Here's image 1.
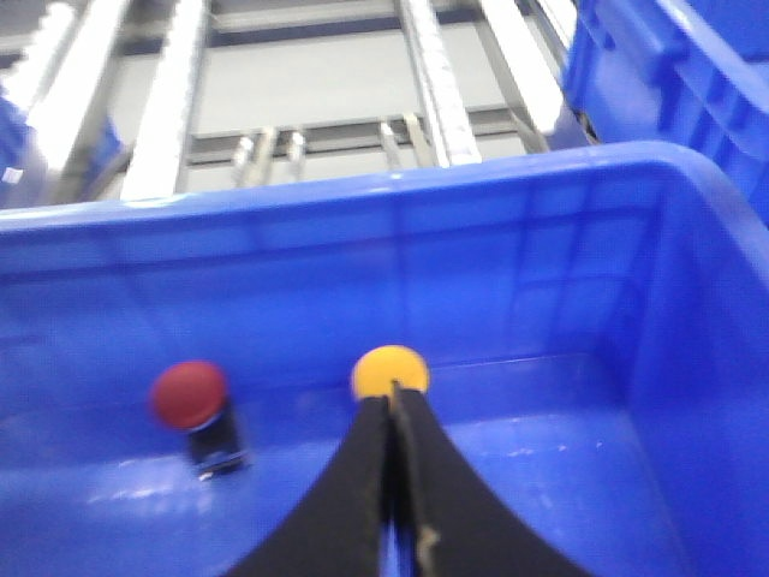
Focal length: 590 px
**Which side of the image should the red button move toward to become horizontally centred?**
Right

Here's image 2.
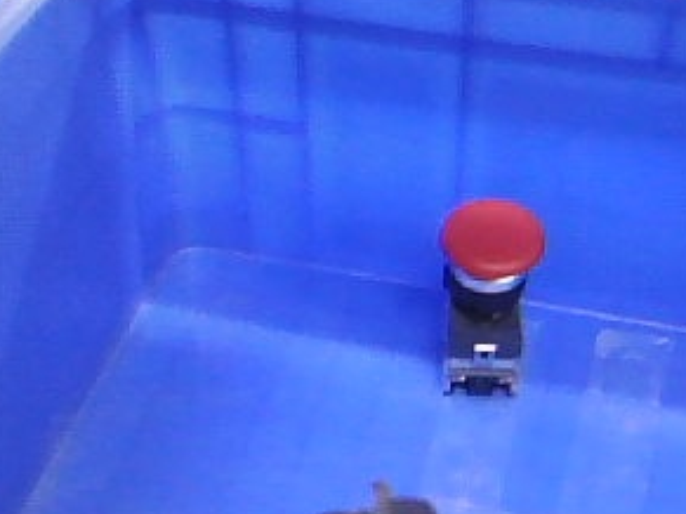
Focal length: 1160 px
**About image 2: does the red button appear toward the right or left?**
Right

